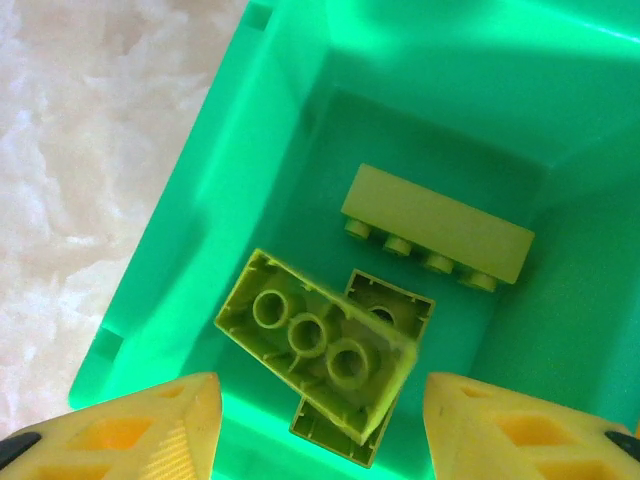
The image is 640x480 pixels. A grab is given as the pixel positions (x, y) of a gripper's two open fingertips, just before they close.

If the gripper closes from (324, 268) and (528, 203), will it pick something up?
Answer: No

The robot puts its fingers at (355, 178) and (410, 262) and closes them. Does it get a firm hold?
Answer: No

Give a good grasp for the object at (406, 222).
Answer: [[401, 289], [445, 182]]

